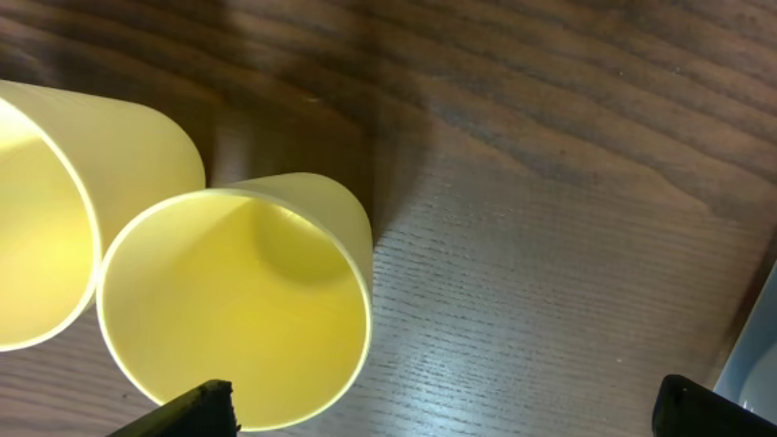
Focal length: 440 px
Would you say the end effector should go up or down, in its camera view, to point directly at the yellow cup at 96,156? -> Up.
What distance along the pointing axis separates the jaws from the yellow cup at 96,156 in cm? A rough figure will do. -> Around 5 cm.
hmm, the yellow cup at 96,156... left of my hand or right? -> Left.
